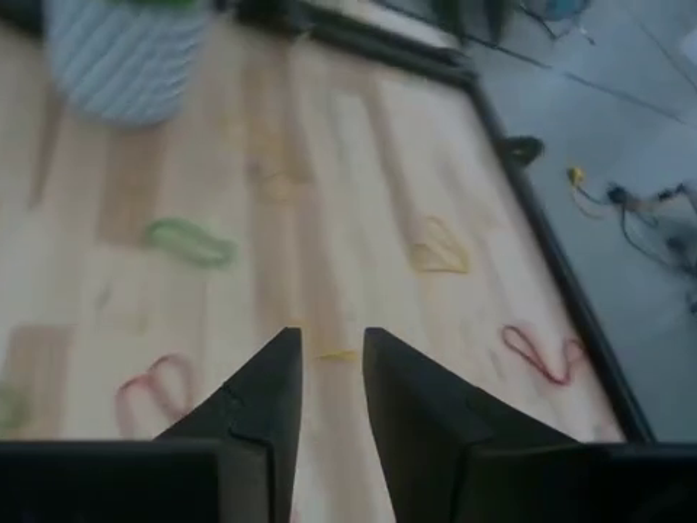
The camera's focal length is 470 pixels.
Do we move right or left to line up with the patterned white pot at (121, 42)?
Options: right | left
left
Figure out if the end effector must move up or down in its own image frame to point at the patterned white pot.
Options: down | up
up
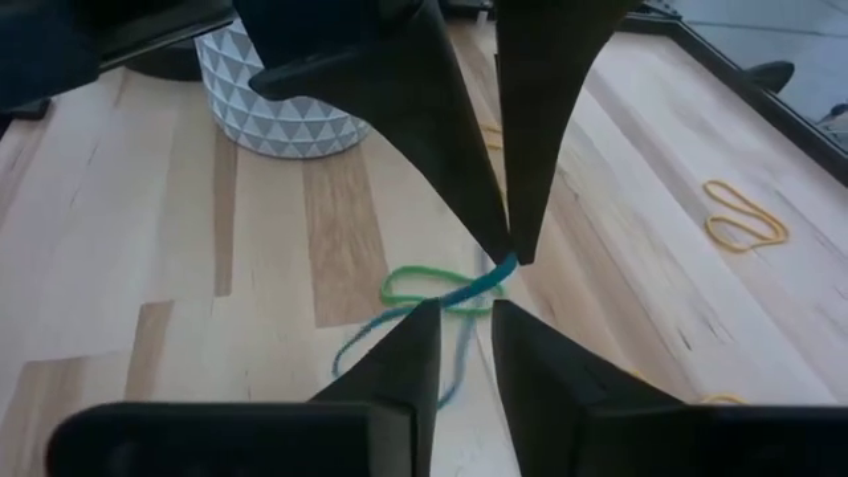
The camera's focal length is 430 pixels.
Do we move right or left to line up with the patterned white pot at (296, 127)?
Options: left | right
left
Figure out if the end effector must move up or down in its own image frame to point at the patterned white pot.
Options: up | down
up
